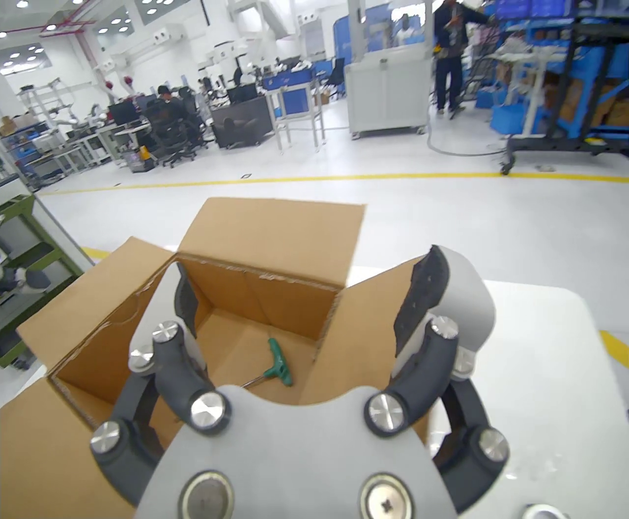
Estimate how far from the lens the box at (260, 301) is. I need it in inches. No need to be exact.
approx. 15 inches

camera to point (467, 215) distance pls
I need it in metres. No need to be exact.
approx. 1.58 metres

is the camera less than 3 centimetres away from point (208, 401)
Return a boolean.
false

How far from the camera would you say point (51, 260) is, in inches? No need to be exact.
approx. 45 inches

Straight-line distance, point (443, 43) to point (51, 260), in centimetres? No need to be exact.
approx. 415 centimetres

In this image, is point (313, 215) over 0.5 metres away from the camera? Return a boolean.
false

